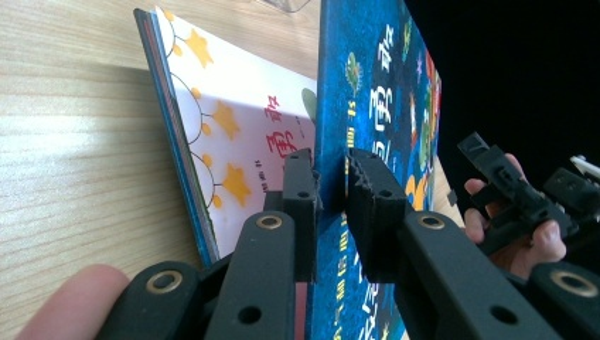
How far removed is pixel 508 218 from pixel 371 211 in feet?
0.96

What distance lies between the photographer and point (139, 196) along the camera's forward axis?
0.14 metres

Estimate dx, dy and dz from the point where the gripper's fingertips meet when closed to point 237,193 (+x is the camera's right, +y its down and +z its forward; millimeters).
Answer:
(-44, 11, 56)

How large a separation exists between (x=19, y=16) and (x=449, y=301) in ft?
0.61

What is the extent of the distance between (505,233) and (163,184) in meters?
0.31

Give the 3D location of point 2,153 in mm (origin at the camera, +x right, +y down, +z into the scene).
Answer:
(-110, -6, 113)

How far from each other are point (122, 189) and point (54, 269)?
0.04 meters

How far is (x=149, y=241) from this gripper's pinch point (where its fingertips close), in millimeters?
91

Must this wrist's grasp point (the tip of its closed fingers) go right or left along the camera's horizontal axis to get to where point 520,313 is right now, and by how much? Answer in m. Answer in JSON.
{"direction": "right", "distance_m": 0.024}

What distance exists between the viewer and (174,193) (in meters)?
0.16

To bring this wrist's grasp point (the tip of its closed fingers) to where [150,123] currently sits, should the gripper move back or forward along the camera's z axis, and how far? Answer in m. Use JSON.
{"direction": "forward", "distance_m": 0.049}

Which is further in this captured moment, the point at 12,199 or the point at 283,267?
the point at 12,199

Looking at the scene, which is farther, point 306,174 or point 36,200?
point 36,200

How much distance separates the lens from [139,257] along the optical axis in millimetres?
137

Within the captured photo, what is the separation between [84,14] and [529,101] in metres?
0.95

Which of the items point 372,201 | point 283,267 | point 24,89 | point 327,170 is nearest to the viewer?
point 283,267

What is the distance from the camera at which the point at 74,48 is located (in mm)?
143

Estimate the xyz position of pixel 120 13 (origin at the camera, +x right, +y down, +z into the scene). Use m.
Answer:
(-0.099, -0.086, 0.168)

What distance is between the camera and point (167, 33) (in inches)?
6.07

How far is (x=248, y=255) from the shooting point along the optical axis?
62 mm

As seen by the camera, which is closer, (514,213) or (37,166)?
(37,166)

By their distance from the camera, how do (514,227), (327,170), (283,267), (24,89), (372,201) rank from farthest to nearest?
(514,227) → (24,89) → (327,170) → (372,201) → (283,267)

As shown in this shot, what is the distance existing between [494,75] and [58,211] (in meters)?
1.01

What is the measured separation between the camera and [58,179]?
123mm

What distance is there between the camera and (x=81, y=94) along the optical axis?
0.14 metres

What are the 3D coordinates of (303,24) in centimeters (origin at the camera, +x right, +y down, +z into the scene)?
(0.4, -15.6, 32.8)

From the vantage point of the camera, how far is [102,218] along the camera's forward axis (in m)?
0.13
